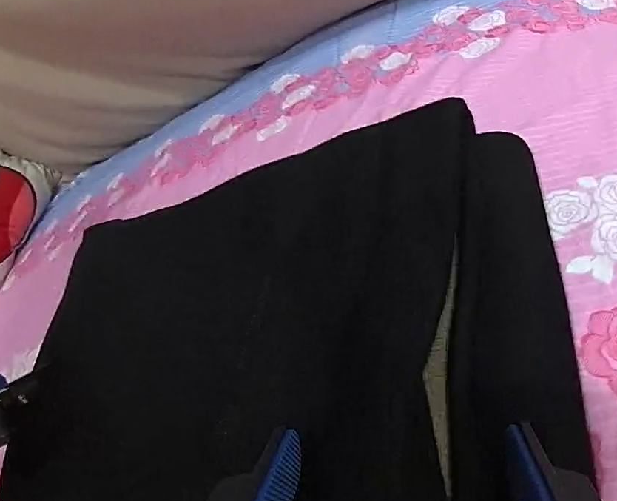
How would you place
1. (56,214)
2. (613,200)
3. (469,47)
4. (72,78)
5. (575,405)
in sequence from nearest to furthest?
(575,405), (613,200), (469,47), (72,78), (56,214)

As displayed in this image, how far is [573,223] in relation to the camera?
167mm

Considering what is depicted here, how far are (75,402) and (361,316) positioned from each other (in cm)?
18.0

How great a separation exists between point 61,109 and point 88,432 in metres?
0.584

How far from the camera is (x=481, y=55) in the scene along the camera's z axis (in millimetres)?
319

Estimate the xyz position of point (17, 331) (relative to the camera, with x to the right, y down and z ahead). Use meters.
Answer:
(-0.379, 0.085, 0.497)

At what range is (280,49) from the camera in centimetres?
53.9

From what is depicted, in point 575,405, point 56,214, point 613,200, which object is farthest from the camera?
point 56,214

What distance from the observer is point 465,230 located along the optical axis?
0.165 m

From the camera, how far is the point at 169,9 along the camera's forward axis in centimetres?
45.3

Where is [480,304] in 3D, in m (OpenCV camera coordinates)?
(0.058, 0.018, 0.146)

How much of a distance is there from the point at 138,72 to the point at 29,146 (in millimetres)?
322

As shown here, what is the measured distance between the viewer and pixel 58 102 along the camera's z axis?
608 mm

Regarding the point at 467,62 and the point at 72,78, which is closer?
the point at 467,62

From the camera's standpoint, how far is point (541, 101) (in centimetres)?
24.3

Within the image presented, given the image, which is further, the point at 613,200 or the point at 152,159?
the point at 152,159

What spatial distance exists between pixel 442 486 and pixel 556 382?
0.047 metres

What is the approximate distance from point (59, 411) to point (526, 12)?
1.505ft

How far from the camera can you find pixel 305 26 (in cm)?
49.5

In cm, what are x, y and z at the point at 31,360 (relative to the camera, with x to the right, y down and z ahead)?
(-29.6, 10.0, 40.9)

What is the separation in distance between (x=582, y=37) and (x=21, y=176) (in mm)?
887

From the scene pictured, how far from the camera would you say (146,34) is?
1.607ft

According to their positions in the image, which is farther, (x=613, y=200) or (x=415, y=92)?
(x=415, y=92)
